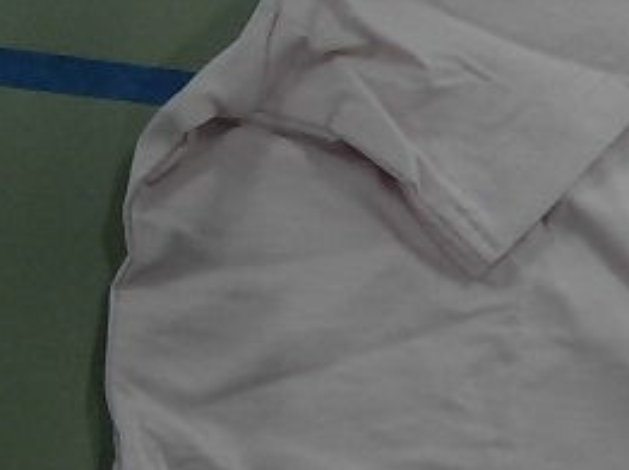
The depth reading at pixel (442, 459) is 27.7 centimeters.
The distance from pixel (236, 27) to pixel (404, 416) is 10.9 centimeters.
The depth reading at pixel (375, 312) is 28.2 centimeters.
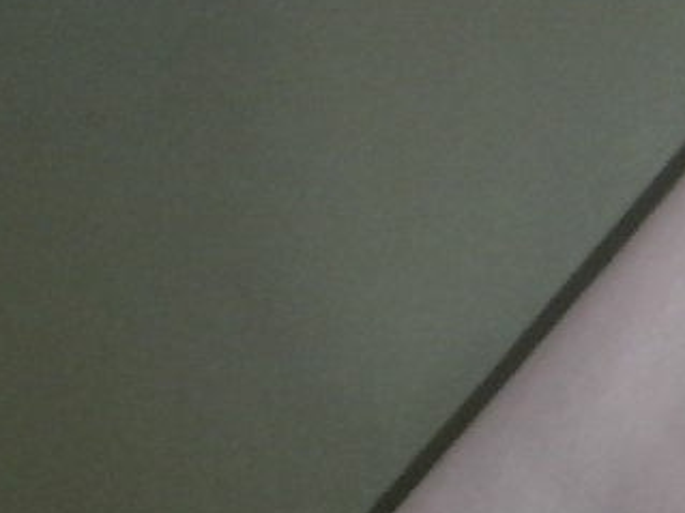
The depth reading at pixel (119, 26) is 17.2 centimeters.
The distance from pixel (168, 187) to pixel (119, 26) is 2.9 centimeters.
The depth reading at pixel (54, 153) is 16.6 centimeters.
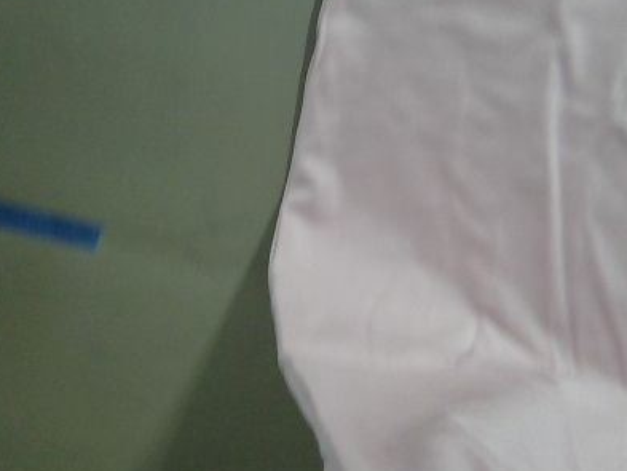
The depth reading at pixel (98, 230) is 31.1 centimeters.
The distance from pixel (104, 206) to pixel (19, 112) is 5.2 centimeters.
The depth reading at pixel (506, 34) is 31.9 centimeters.
